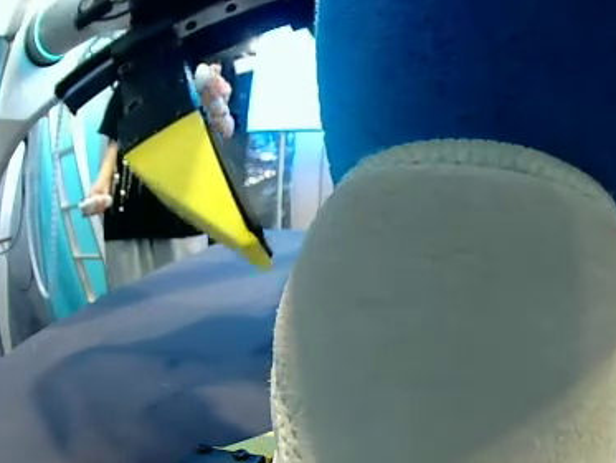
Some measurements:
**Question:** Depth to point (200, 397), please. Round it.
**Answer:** 0.19 m

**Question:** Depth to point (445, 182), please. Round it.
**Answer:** 0.05 m

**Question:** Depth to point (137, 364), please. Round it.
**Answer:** 0.24 m

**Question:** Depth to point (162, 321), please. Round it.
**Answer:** 0.32 m

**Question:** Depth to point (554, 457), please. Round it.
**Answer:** 0.03 m

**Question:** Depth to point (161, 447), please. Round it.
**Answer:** 0.15 m

